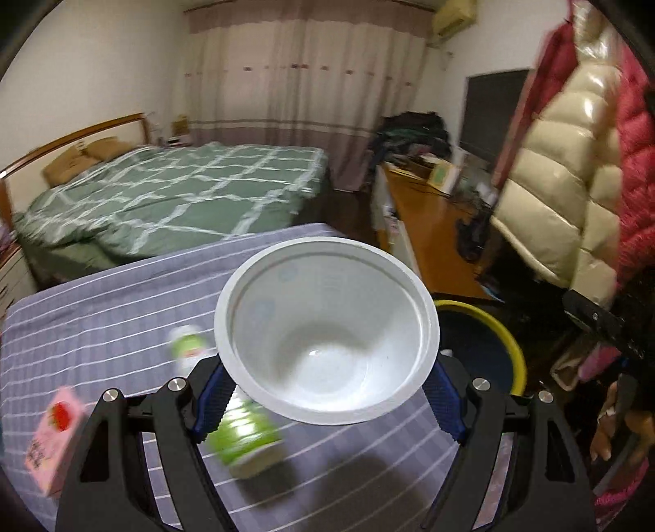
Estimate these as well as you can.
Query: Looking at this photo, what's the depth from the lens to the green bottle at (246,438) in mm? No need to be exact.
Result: The range from the camera to the green bottle at (246,438) is 137 mm.
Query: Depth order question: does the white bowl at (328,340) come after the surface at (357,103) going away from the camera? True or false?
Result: False
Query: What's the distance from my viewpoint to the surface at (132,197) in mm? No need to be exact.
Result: The surface at (132,197) sits 976 mm from the camera.
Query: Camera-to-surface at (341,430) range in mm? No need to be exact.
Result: From where the picture was taken, the surface at (341,430) is about 195 mm away.
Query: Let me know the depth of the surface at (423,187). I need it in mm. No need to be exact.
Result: The surface at (423,187) sits 1490 mm from the camera.
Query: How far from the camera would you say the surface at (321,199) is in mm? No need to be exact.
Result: The picture puts the surface at (321,199) at a depth of 1633 mm.
